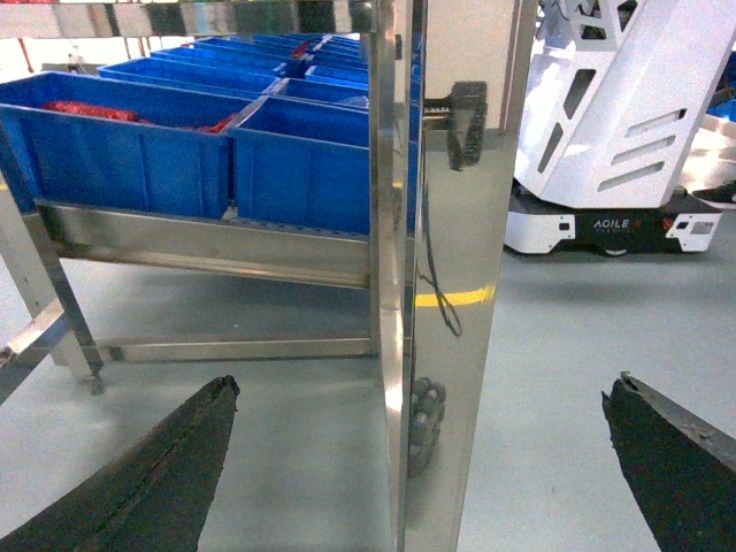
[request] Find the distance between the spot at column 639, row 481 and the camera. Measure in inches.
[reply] 3.5
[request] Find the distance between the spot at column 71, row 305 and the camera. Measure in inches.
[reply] 31.3
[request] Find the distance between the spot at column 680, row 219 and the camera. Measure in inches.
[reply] 51.5
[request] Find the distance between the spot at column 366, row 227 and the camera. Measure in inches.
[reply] 35.9
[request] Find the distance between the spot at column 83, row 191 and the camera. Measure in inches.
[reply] 33.2
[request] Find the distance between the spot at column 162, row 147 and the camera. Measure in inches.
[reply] 31.5
